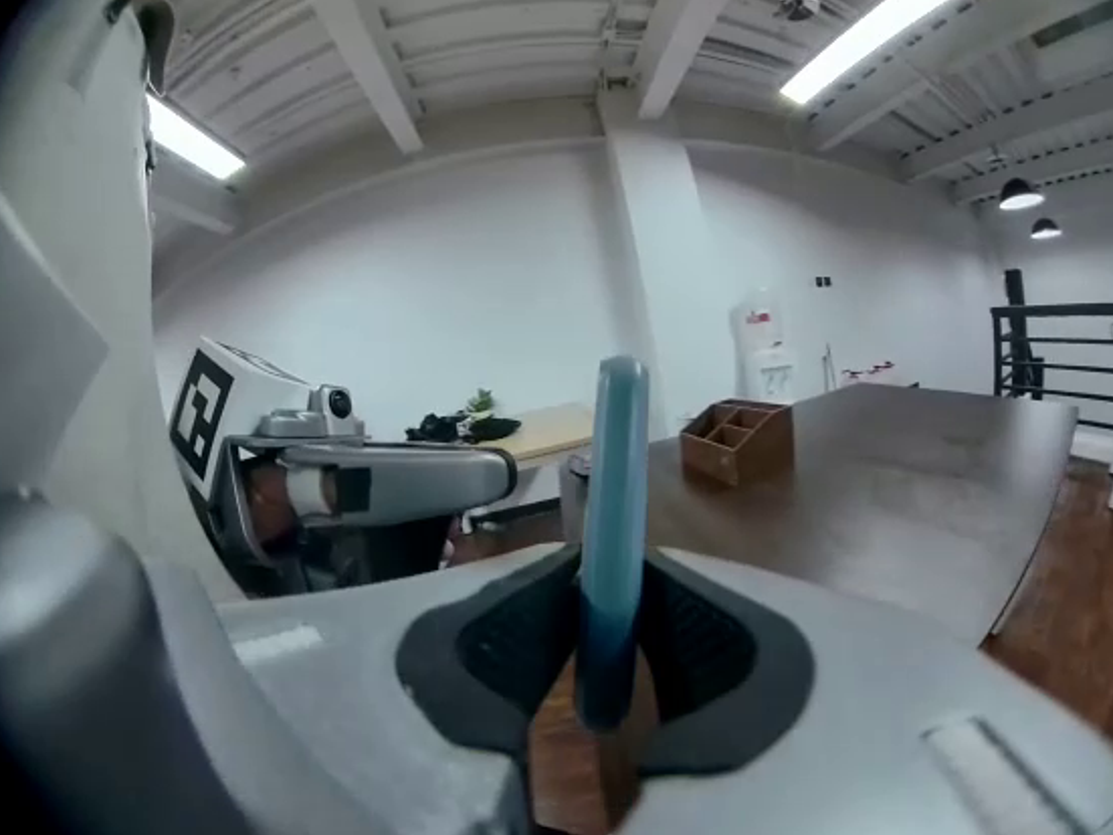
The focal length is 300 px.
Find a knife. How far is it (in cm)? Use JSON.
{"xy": [615, 538], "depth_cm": 8.7}
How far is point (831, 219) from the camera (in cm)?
224.8
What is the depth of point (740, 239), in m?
2.144
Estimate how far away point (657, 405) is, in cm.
206.7
